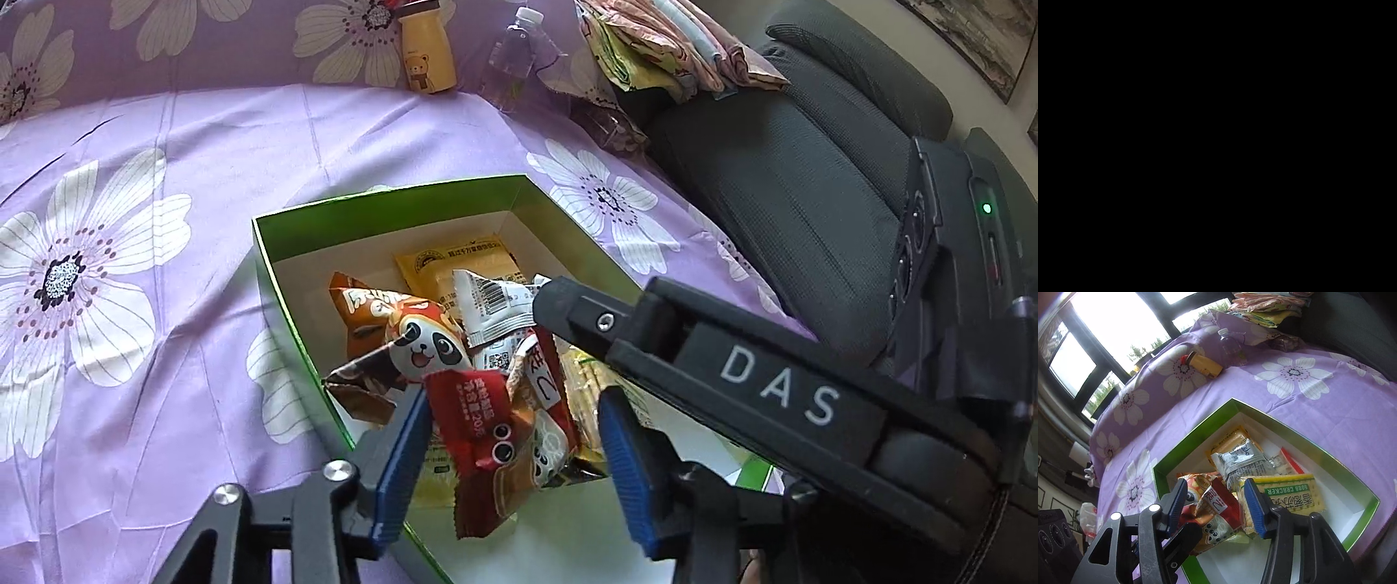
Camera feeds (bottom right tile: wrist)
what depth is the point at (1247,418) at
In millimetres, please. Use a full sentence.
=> Seen from the camera, the point at (1247,418) lies at a depth of 249 millimetres.
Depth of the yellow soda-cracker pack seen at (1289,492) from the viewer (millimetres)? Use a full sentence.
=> The yellow soda-cracker pack seen at (1289,492) has a depth from the camera of 124 millimetres.
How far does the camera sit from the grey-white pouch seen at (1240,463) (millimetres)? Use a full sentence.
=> The grey-white pouch seen at (1240,463) sits 168 millimetres from the camera.
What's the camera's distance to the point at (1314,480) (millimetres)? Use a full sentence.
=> From the viewpoint of this photo, the point at (1314,480) is 138 millimetres away.
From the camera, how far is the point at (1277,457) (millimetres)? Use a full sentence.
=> The range from the camera to the point at (1277,457) is 196 millimetres.
